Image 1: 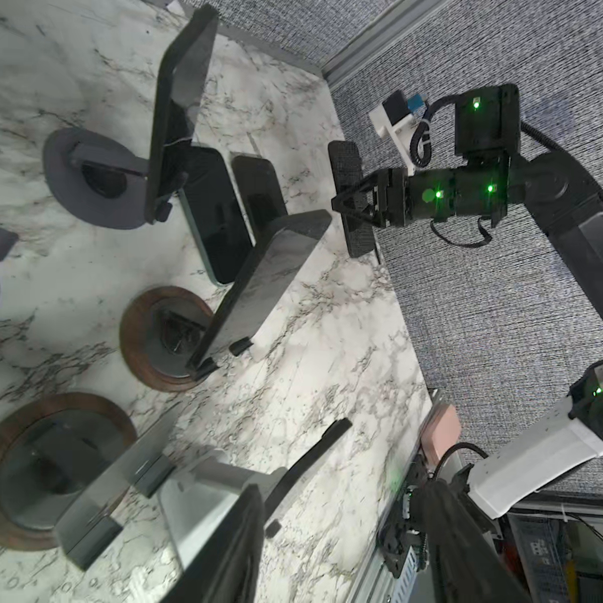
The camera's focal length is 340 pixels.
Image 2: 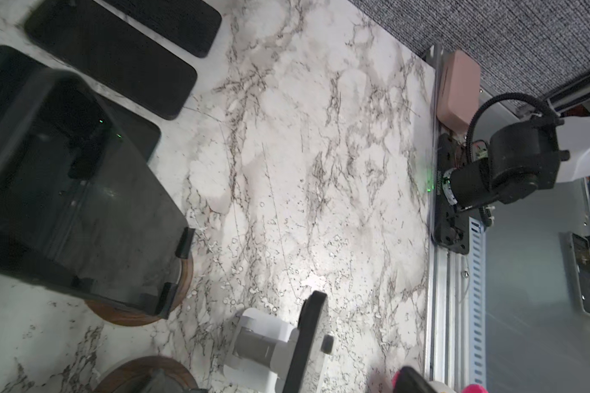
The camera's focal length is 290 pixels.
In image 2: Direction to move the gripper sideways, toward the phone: left.
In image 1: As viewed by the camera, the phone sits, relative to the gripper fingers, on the left.
